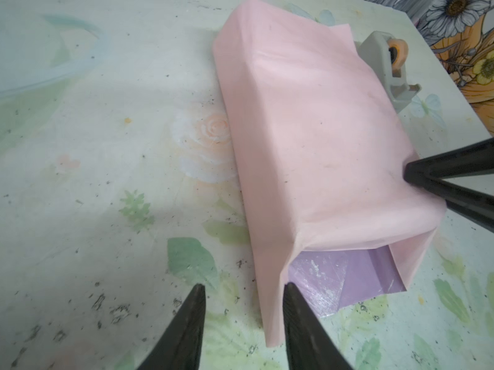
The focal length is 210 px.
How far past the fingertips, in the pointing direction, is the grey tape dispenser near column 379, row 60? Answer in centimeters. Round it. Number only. 30
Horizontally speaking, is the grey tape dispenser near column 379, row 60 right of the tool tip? yes
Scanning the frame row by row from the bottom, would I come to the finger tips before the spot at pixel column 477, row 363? no
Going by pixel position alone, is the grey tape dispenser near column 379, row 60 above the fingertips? yes
